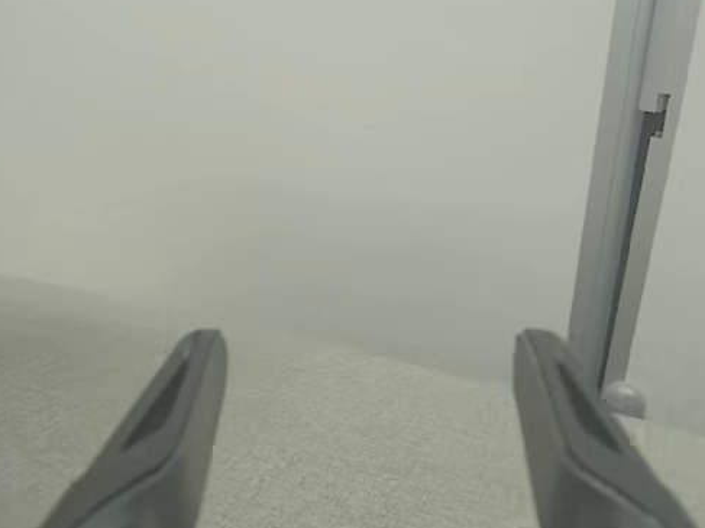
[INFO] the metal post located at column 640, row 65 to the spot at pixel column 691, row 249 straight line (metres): 0.16
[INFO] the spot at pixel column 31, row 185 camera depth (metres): 0.94
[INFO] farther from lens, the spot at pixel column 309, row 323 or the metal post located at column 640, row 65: spot at pixel column 309, row 323
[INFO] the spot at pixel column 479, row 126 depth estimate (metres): 0.67
